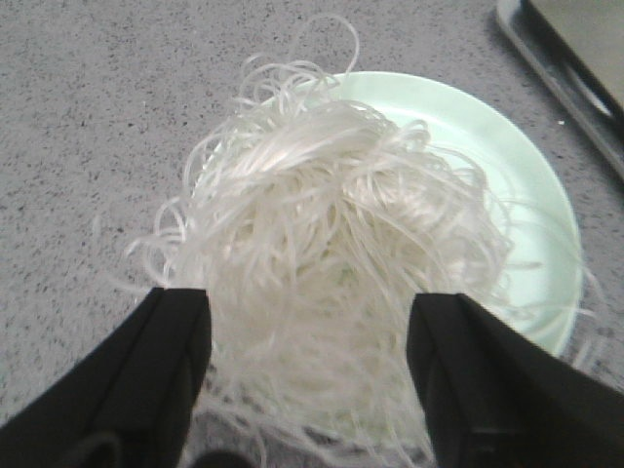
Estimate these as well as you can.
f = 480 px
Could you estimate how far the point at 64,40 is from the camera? Roughly 31.0 centimetres
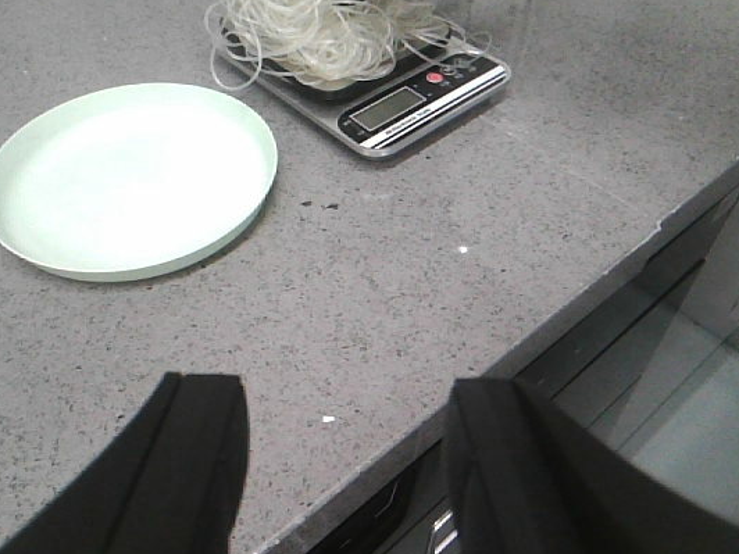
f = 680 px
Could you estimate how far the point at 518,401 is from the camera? Roughly 10.7 centimetres
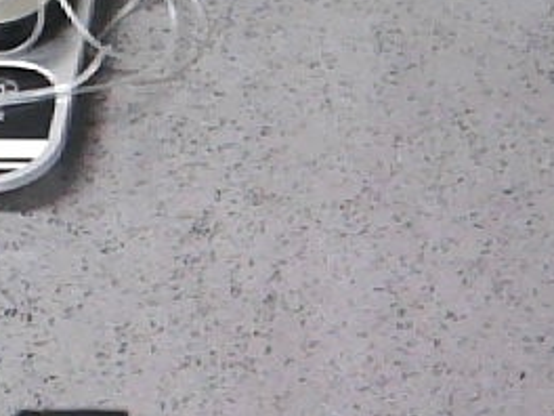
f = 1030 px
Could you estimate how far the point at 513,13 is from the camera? Roughly 39.8 centimetres
